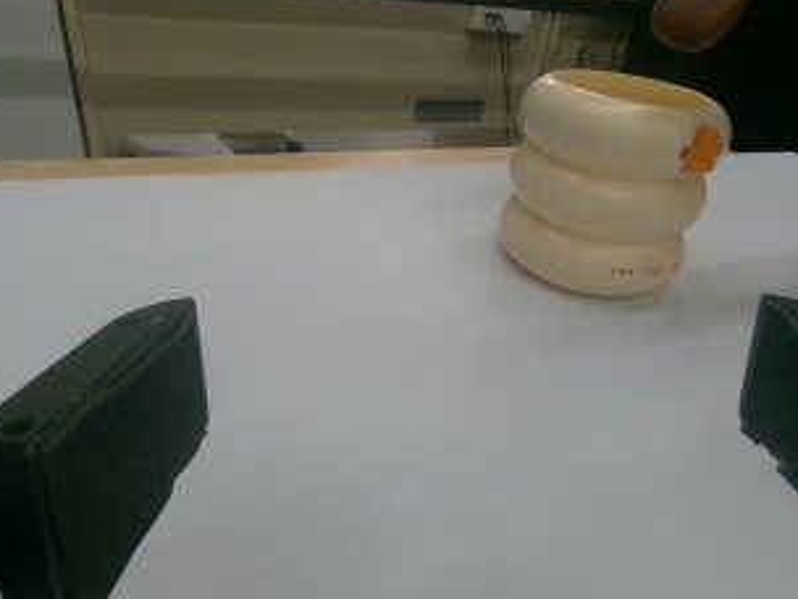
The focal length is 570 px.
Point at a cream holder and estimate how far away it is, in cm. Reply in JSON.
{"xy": [626, 132], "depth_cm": 25.1}
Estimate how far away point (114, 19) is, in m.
1.179
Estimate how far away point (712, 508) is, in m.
0.188
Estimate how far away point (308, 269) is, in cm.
29.4
